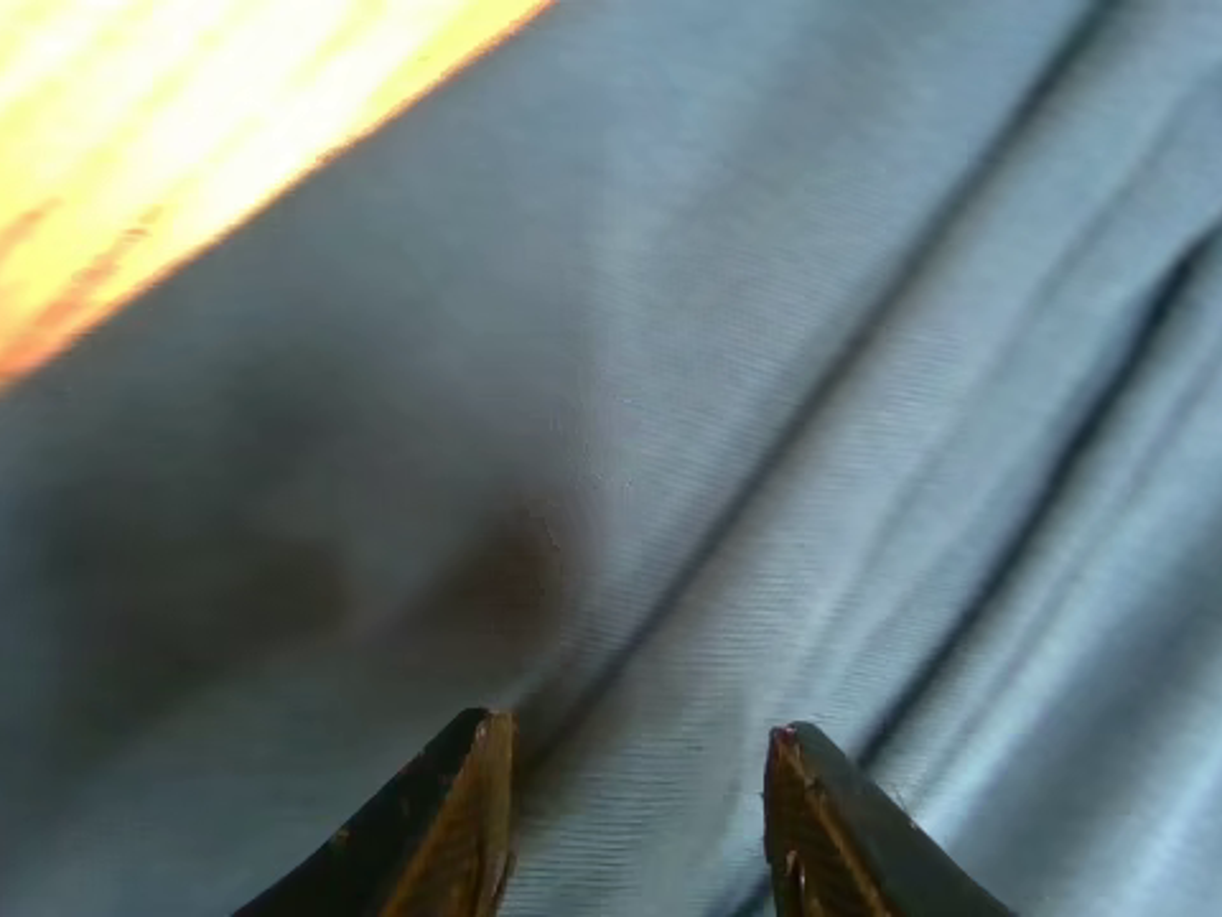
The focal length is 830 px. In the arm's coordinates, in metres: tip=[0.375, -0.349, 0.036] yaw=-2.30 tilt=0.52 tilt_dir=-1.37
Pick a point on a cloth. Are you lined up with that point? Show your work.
Cloth: pixel (826, 370)
Going straight down, the gripper lands at: (574, 676)
Gap right in the picture ≈ 0.043 m
Gap up in the picture ≈ 0.046 m
Picture right, in the arm's axes = (cos(yaw), sin(yaw)) = (cos(-2.30), sin(-2.30)) = (-0.666, -0.746)
Picture up, in the arm's axes = (-sin(yaw), cos(yaw)) = (0.746, -0.666)
Move = gap right × picture right + gap up × picture up = 0.043 × (-0.666, -0.746) + 0.046 × (0.746, -0.666) = (0.006, -0.063) m
Target = tip + move = (0.375, -0.349) + (0.006, -0.063) = (0.381, -0.412) m
Distance to move = √(0.006² + (-0.063)²) = 0.063 m
Lined up (within 0.02 m)? 0.063 ≥ 0.02, so no
